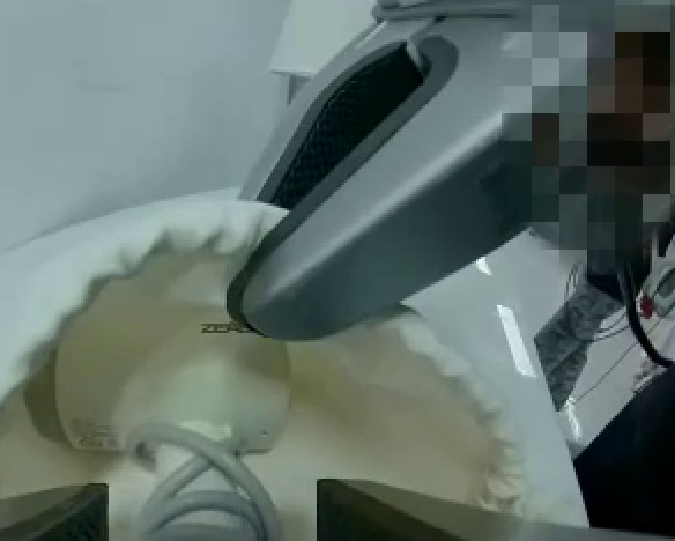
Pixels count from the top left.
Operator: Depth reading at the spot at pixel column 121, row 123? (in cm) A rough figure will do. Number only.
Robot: 40
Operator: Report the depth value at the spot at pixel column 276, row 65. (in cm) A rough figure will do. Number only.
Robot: 46
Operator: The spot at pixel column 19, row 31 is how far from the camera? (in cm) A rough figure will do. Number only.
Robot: 21
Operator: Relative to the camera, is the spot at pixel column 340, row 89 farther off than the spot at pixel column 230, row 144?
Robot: No
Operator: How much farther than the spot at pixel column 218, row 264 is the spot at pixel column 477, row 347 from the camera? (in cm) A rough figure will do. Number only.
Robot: 22
